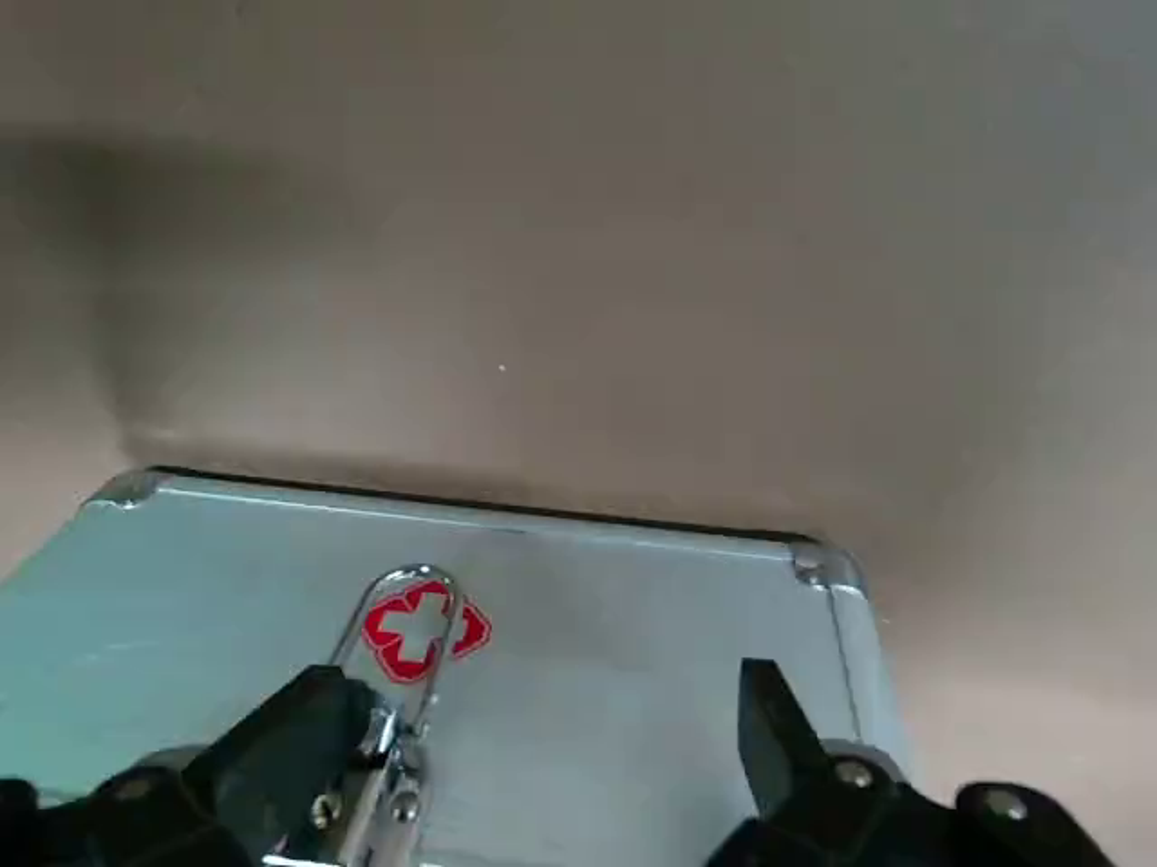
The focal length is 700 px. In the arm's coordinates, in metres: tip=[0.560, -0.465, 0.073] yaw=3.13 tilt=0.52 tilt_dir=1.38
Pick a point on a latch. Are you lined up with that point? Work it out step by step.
Latch: at (391, 739)
Going straight down, the gripper lands at: (580, 471)
Gap right in the image ≈ -0.029 m
Gap up in the image ≈ 0.000 m
Image right, in the arm's axes = (cos(yaw), sin(yaw)) = (cos(3.13), sin(3.13)) = (-1.000, 0.012)
Image up, in the arm's axes = (-sin(yaw), cos(yaw)) = (-0.012, -1.000)
Move = gap right × image right + gap up × image up = -0.029 × (-1.000, 0.012) + 0.000 × (-0.012, -1.000) = (0.029, 0.000) m
Target = tip + move = (0.560, -0.465) + (0.029, 0.000) = (0.589, -0.465) m
Length of the move = √(0.029² + 0.000²) = 0.029 m
Lined up (within 0.02 m)? 0.029 ≥ 0.02, so no
